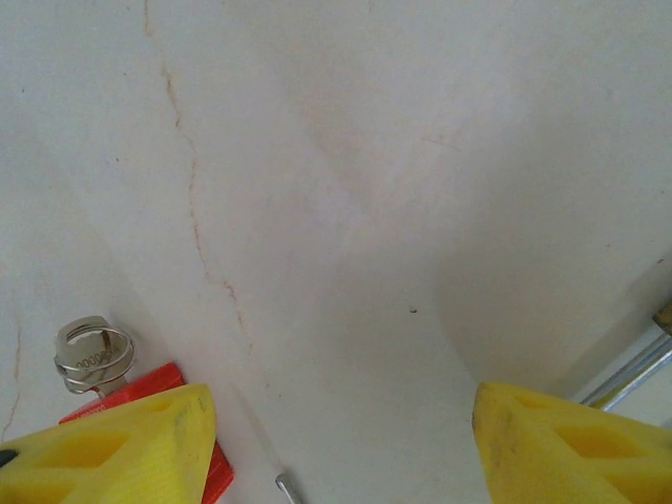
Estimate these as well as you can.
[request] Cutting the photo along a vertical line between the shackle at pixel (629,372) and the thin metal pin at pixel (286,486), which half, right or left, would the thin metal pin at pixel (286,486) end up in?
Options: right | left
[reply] left
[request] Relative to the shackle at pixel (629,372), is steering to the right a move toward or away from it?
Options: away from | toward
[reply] toward
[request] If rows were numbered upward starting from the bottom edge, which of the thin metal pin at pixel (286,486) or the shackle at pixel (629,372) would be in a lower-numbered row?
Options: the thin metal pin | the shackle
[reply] the thin metal pin
